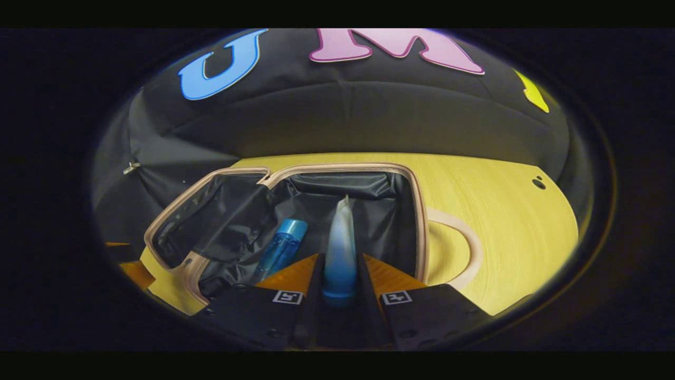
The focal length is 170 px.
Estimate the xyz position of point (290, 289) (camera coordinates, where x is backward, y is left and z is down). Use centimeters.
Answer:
(-7.8, 2.7, 6.1)

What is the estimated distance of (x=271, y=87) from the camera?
29.0cm

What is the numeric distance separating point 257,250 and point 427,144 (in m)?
0.45

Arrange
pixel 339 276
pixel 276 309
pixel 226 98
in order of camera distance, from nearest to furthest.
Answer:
pixel 276 309
pixel 339 276
pixel 226 98

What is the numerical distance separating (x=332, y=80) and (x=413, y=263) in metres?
0.37

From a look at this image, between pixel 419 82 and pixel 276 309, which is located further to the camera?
pixel 419 82

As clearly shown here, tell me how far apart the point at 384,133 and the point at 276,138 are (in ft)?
0.95

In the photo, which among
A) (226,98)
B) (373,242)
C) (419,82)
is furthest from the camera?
(226,98)

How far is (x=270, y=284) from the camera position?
0.265 feet

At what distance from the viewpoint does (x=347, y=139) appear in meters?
0.40

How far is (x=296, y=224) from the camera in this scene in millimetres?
225

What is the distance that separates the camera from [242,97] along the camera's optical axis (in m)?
0.29

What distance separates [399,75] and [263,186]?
0.35 m

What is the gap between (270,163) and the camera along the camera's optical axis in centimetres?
44.0

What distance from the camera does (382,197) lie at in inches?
10.00

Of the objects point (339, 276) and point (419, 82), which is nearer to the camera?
point (339, 276)

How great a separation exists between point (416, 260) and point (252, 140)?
1.651 feet

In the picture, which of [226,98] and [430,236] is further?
[226,98]

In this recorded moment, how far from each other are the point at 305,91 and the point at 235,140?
0.28 m

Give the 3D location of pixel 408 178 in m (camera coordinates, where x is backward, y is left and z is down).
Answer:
(-0.207, -0.093, -0.023)

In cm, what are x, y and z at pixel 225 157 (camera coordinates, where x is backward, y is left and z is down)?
(-48.1, 39.7, -14.9)

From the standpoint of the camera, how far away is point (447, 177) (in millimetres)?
301

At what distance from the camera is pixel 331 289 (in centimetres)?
10.2
